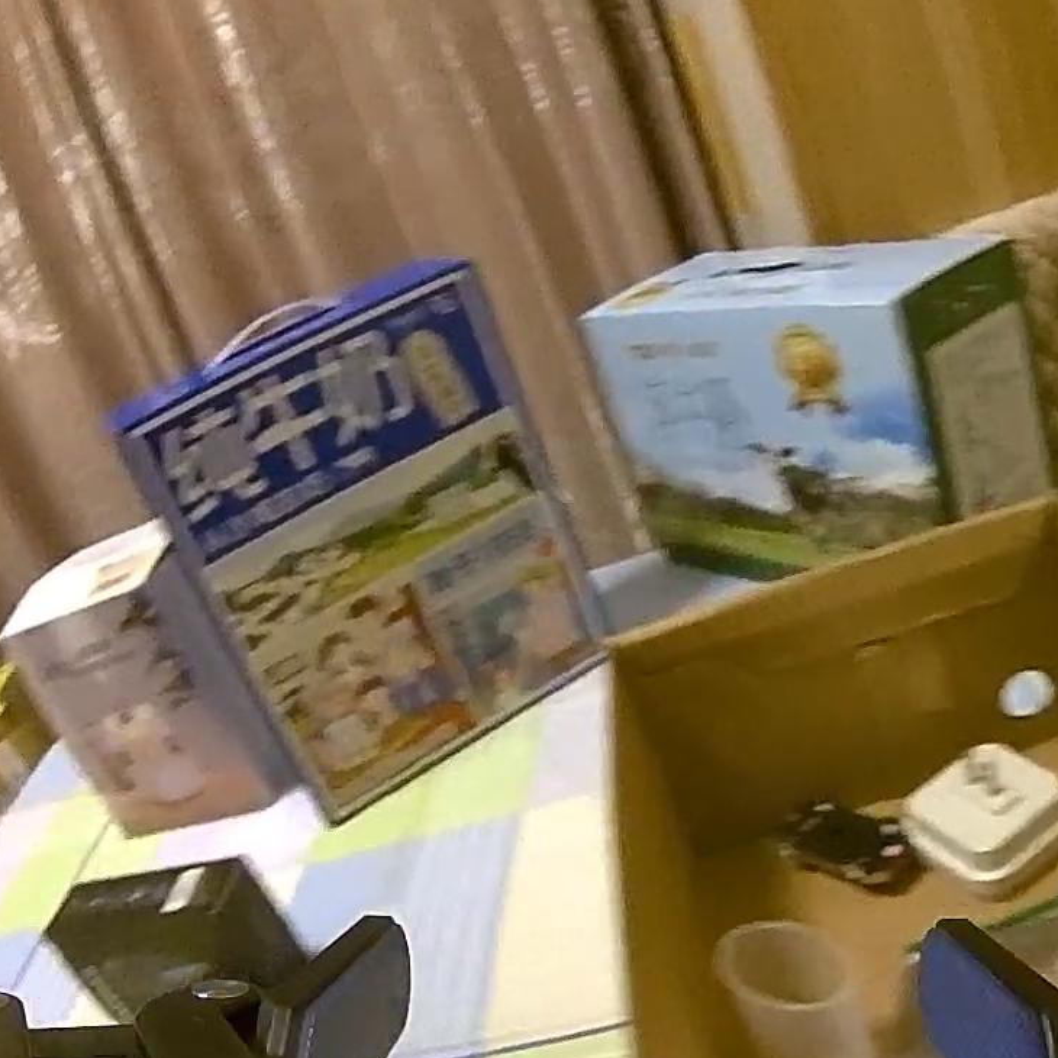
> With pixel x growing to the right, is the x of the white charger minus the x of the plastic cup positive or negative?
positive
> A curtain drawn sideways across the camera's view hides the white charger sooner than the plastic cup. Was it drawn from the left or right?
right
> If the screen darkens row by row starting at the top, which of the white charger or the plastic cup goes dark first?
the white charger
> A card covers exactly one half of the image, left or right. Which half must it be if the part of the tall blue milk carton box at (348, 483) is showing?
right
